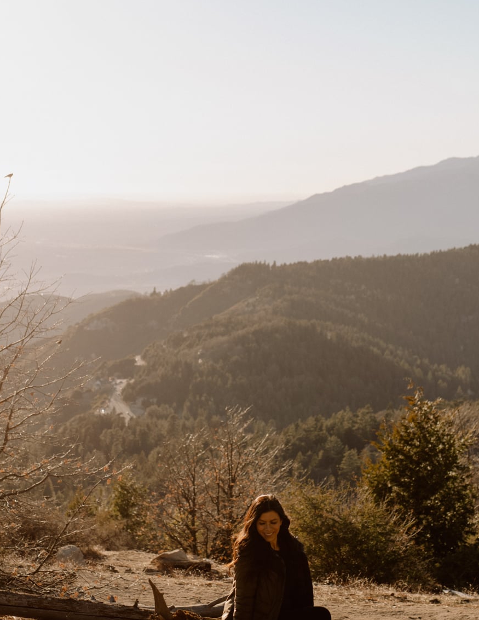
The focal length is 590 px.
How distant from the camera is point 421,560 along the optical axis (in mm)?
15458

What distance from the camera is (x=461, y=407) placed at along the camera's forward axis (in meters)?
38.8

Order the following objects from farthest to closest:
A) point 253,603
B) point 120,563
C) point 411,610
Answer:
point 120,563 > point 411,610 > point 253,603

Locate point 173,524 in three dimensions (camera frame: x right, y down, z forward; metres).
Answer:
(-2.37, 7.75, 20.73)

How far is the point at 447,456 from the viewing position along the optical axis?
17.5m

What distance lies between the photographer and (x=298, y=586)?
453cm

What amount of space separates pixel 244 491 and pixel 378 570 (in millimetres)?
8102

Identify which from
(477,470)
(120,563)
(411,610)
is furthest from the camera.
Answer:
(477,470)

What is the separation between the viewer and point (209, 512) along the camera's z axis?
20674mm

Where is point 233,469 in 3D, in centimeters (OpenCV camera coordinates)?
(-22, 595, 2143)

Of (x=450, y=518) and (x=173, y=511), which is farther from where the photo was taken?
(x=173, y=511)

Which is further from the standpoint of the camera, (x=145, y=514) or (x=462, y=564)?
(x=145, y=514)

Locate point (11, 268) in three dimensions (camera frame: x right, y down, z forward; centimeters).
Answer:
(-459, -81, 1196)

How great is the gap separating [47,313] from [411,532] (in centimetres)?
1170

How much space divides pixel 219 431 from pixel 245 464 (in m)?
1.65

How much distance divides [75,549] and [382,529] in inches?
292

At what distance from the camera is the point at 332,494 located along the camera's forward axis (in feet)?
49.6

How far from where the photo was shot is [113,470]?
10965mm

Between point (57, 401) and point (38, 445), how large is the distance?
1074 mm

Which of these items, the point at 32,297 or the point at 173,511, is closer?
the point at 32,297

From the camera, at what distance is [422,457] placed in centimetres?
1750

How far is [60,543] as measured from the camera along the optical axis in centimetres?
1279

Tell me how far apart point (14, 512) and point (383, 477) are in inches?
444
